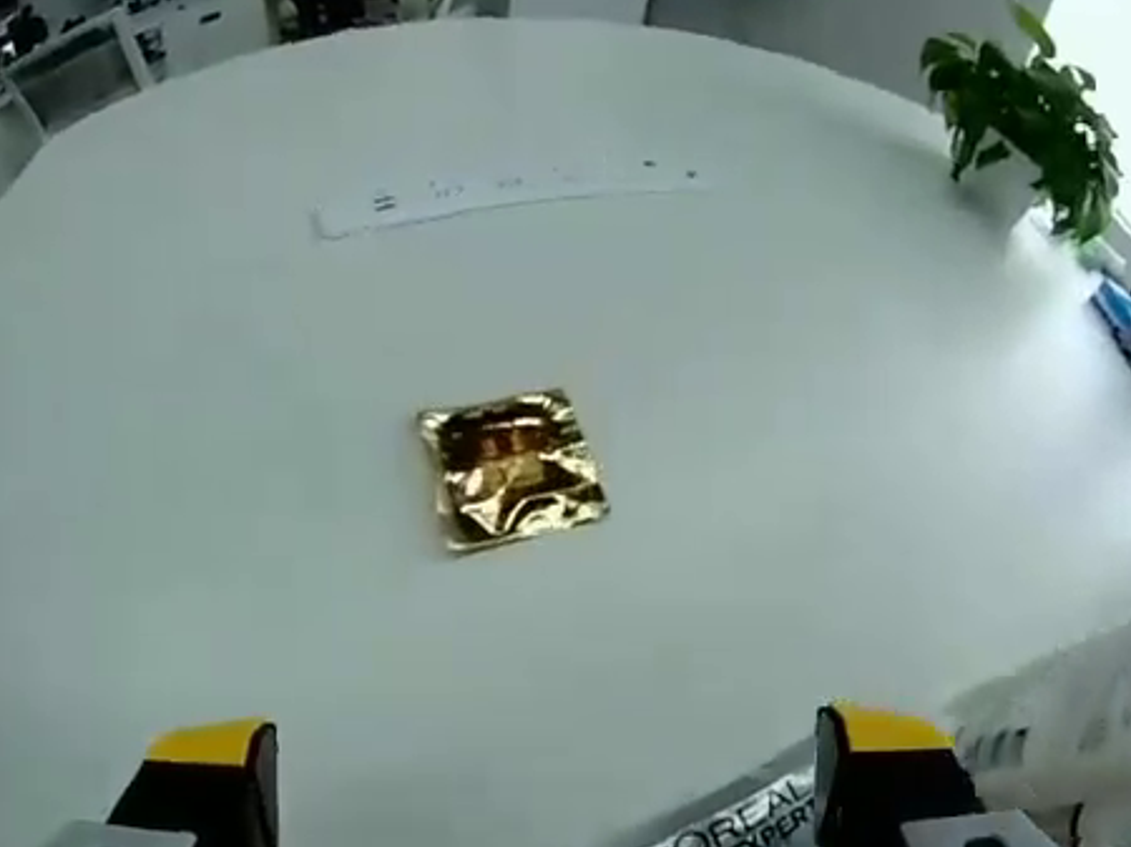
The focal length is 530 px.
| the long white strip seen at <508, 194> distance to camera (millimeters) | 303 |
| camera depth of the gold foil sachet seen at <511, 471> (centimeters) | 20.5 |
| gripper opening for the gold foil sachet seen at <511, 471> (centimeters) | 6.2 |
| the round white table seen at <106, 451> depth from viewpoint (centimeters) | 18.8 |
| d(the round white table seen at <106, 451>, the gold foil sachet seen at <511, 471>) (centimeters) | 19.5 |
